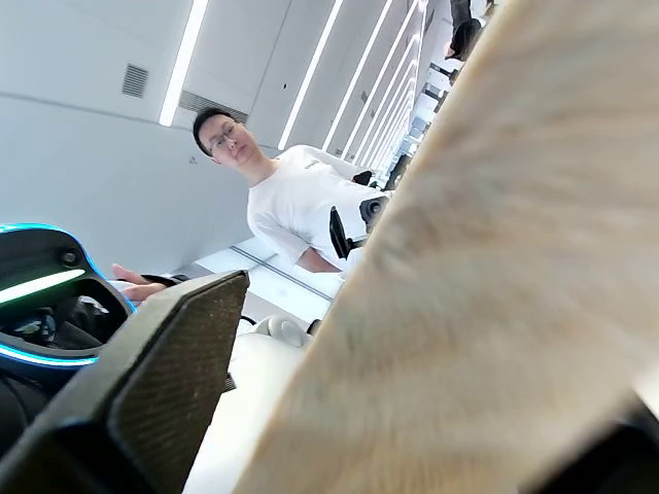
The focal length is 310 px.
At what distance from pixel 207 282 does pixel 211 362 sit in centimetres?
2.1

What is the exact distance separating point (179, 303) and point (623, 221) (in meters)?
0.12

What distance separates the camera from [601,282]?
8.5 centimetres

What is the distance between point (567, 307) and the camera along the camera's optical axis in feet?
0.28

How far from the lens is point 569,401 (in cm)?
8.1

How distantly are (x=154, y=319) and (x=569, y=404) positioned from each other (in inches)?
4.04

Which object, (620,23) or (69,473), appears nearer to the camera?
(69,473)

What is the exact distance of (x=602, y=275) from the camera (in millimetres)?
85

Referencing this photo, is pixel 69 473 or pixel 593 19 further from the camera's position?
pixel 593 19

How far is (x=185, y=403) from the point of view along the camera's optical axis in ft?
0.24

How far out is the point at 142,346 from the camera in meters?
0.06

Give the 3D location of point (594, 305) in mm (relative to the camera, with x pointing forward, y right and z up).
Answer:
(84, 68, -12)

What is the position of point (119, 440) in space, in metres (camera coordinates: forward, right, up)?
(0.055, -0.040, -0.032)

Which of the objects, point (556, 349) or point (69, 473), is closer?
point (69, 473)

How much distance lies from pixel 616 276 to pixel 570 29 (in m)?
0.07

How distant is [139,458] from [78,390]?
0.02 meters

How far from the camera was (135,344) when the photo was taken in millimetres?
62

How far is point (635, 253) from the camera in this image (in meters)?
0.08

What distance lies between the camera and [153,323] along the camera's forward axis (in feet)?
0.21

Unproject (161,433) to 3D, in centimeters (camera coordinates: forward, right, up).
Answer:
(6.5, -3.8, -3.6)

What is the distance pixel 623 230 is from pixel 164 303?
11.9 cm
